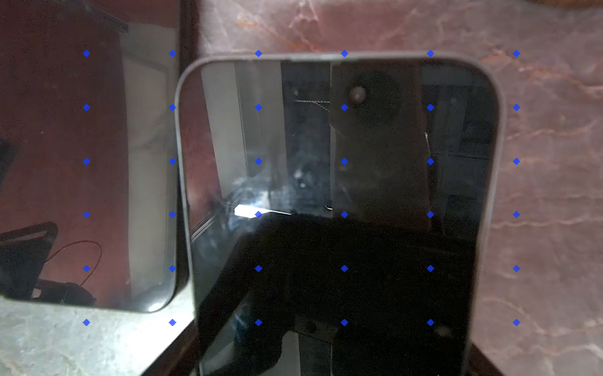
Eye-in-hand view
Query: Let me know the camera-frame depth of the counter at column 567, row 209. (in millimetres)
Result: 89 mm
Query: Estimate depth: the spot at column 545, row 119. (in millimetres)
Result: 87 mm
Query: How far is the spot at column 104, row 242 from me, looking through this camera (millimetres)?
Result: 99 mm
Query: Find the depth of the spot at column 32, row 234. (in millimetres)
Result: 102 mm
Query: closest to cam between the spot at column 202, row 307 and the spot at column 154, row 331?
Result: the spot at column 202, row 307
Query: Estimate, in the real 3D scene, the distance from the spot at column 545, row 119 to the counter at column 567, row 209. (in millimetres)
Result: 29 mm
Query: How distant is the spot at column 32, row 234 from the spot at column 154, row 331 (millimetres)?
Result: 53 mm
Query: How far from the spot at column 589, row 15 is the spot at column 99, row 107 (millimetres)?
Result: 162 mm
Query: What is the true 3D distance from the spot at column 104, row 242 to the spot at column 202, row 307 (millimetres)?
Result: 44 mm
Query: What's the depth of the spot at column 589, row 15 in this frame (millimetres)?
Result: 82 mm
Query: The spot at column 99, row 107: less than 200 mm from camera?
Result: yes
